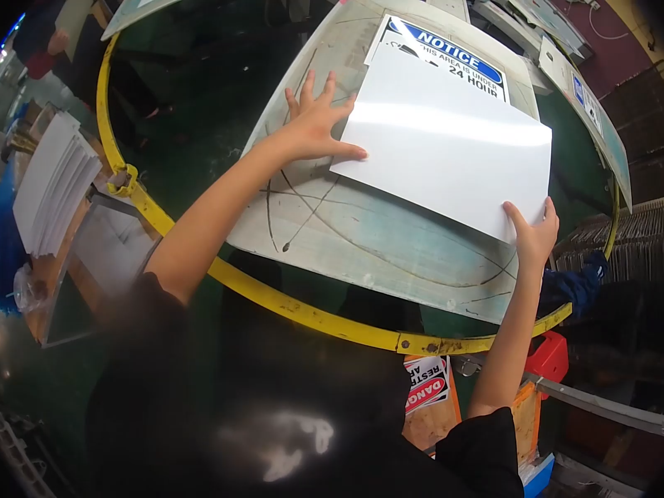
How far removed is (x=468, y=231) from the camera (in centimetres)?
37.3

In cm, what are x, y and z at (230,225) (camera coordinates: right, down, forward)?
(-11.1, -2.6, 26.5)

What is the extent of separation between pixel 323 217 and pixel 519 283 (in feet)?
0.98

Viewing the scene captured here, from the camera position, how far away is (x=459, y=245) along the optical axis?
1.213 ft

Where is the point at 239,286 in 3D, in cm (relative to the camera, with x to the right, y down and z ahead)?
(-17.5, 7.1, 45.7)

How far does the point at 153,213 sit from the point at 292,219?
0.35 meters

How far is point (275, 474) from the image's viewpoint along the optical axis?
15.6 cm

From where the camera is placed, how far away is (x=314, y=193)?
1.134ft

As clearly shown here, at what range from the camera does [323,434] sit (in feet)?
0.68

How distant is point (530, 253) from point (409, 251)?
182mm

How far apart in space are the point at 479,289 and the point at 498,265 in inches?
2.37

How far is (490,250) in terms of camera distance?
0.38 m

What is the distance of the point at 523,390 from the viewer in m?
0.47

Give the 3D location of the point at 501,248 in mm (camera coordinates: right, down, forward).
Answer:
(297, -3, 377)

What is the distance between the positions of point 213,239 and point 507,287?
1.513 feet

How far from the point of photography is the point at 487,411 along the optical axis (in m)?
0.26

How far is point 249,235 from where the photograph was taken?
33.2 centimetres
